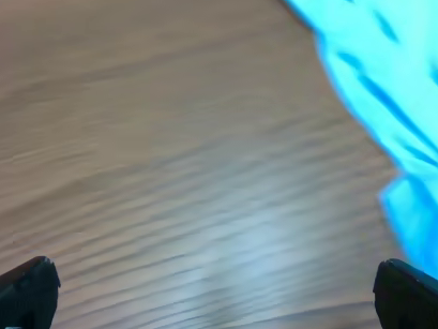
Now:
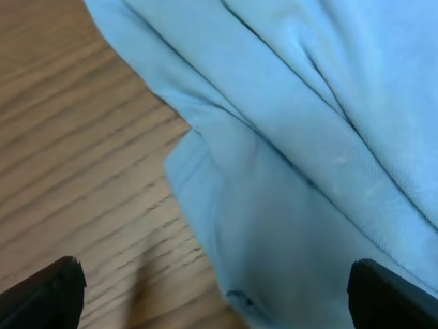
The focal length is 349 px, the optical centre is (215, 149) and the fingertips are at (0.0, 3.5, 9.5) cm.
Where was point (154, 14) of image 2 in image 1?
[389, 88]
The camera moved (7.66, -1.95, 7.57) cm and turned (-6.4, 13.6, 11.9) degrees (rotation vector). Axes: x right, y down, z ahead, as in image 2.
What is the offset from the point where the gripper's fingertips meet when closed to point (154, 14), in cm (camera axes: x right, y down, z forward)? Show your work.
Match in image 1: (389, 88)
Lens distortion: small
With the camera's turn undone = (389, 88) rotated by (6.4, -13.6, -11.9) degrees = (280, 29)
Shift in x = 280 − 154 = 126 px
Pixels from centre = 280 − 215 = 65 px
Depth = (focal length × move right − pixels from centre × move ahead) ÷ shift = (349 × 7.66 − 65 × 7.57) ÷ 126 = (2673.34 − 492.05) ÷ 126 = 2181.29 ÷ 126 = 17.3 cm
Right of the camera = (x − centre x) × depth ÷ focal length = (154 − 215) × 17.3 ÷ 349 = -3.0 cm
Down from the camera = (y − centre y) × depth ÷ focal length = (14 − 149) × 17.3 ÷ 349 = -6.7 cm
From the fingertips = (right, down, depth) − fingertips = (-3.0, -6.7, 17.3) − (0.0, 3.5, 9.5) = (-3.0, -10.2, 7.8) cm
Would closing now pinch that exact spot? no
